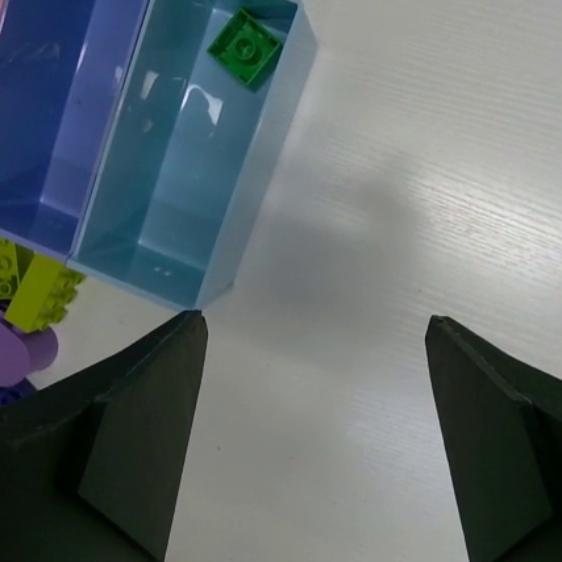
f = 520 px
> Treating the image as a 2D array with row 0 at the bottom, is the green brick near (246, 48) in a lower-numbered row than the yellow-green brick near (46, 291)?
no
> If the gripper and the yellow-green brick near (46, 291) were listed in the camera's left-to-right order, would the yellow-green brick near (46, 291) come first?
yes
> Which direction, left or right from the camera's perspective, does the green brick near (246, 48) travel if someone pushes it directly away from the yellow-green brick near (46, 291)?
right
